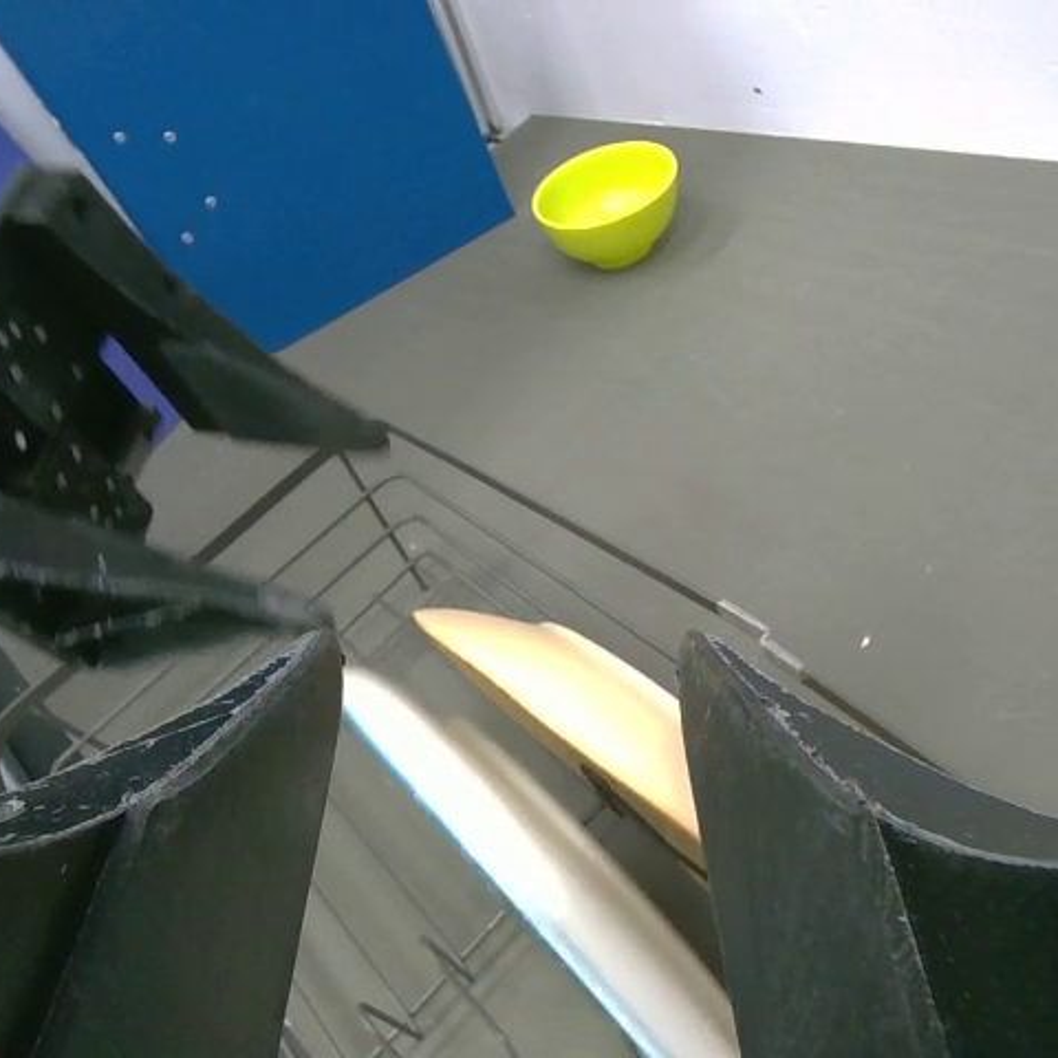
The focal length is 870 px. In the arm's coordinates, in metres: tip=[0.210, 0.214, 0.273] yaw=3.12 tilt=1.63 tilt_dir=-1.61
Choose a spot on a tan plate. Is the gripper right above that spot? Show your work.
Tan plate: at (587, 704)
Spot straight below the gripper: (726, 1032)
Error right in the picture ≈ -0.002 m
Error up in the picture ≈ 0.028 m
Picture right, in the arm's axes = (cos(yaw), sin(yaw)) = (cos(3.12), sin(3.12)) = (-1.000, 0.022)
Picture up, in the arm's axes = (-sin(yaw), cos(yaw)) = (-0.022, -1.000)
Move = error right × picture right + error up × picture up = -0.002 × (-1.000, 0.022) + 0.028 × (-0.022, -1.000) = (0.001, -0.028) m
Target = tip + move = (0.210, 0.214) + (0.001, -0.028) = (0.211, 0.186) m
Length of the move = √(0.001² + (-0.028)²) = 0.028 m
Lined up (within 0.02 m)? 0.028 ≥ 0.02, so no
